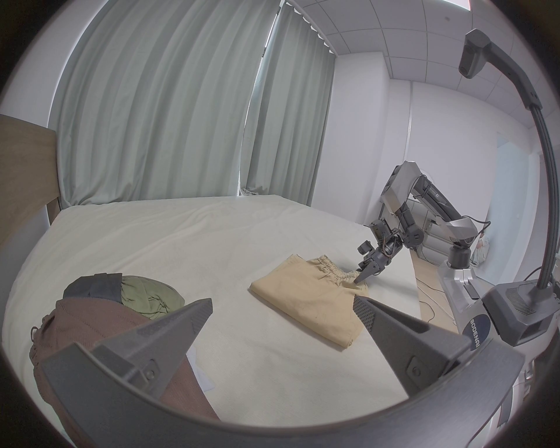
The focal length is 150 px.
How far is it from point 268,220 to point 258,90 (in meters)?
1.265

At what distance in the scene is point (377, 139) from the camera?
1755mm

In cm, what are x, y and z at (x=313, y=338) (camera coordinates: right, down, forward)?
(6.7, 22.3, 24.9)

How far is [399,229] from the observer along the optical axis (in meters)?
0.375

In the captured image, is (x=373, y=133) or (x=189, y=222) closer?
(x=189, y=222)

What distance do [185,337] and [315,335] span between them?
279 millimetres

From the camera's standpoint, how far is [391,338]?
0.171ft

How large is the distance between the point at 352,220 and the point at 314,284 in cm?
199.0

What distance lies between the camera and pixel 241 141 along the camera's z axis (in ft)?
4.069

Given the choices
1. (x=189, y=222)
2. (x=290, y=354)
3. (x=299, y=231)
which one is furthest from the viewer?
(x=299, y=231)

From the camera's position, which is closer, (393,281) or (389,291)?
(389,291)

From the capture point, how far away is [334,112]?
1.893 metres

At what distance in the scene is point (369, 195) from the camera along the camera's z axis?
2.201 meters

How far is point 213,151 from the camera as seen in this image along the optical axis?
3.613 ft

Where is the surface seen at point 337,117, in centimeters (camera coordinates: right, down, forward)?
(86.0, -160.2, 188.6)

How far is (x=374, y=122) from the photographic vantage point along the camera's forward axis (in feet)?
5.347

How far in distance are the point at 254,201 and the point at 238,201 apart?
13.4 centimetres

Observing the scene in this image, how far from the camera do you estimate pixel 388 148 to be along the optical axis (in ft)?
6.802

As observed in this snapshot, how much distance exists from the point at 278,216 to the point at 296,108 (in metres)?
1.446

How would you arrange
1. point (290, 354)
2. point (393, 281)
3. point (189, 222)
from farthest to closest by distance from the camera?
point (189, 222)
point (393, 281)
point (290, 354)

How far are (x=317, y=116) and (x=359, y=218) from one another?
164.8 centimetres

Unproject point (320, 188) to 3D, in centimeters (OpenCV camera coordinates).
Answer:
(62.8, -56.0, 228.0)

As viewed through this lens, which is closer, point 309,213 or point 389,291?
point 389,291
